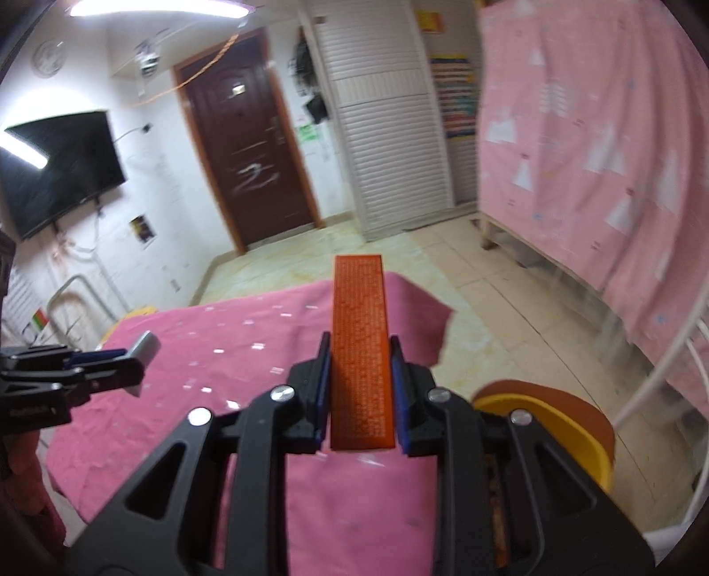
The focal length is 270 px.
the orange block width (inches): 1
